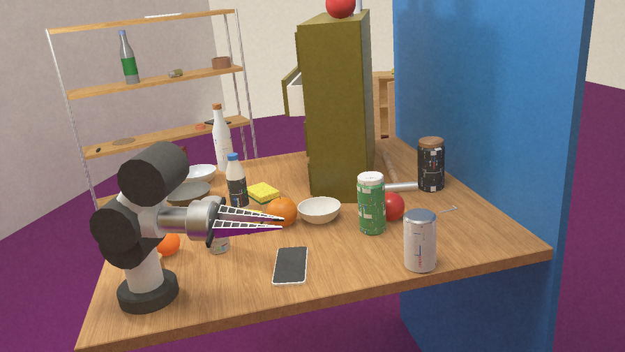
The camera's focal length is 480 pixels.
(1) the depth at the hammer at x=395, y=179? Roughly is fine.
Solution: Around 5ft.
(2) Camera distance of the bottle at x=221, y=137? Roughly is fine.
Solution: That's 5ft.
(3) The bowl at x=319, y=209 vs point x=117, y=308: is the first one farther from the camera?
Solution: Yes.
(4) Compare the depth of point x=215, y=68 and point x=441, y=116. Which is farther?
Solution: Point x=215, y=68 is the farther one.
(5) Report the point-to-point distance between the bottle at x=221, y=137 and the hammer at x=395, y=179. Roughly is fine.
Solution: Estimated: 2ft.
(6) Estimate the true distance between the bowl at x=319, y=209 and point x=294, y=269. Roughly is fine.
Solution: 1ft or so.
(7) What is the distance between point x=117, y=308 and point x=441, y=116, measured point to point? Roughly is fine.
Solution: Roughly 3ft.
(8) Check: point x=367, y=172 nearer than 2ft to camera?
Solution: No.
